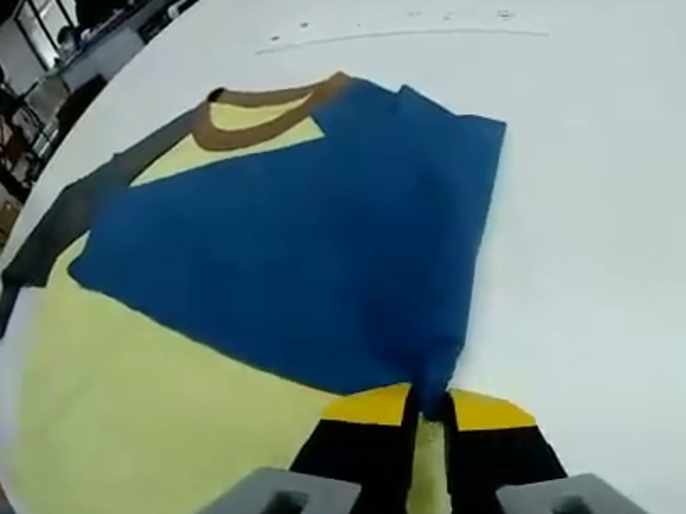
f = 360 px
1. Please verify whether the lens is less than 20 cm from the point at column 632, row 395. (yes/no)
yes
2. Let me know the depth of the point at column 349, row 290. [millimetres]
143
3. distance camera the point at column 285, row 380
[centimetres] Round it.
14
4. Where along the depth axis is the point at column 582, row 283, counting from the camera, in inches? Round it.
5
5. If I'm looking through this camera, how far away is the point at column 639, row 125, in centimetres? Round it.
14
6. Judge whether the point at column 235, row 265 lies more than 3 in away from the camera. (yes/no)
yes
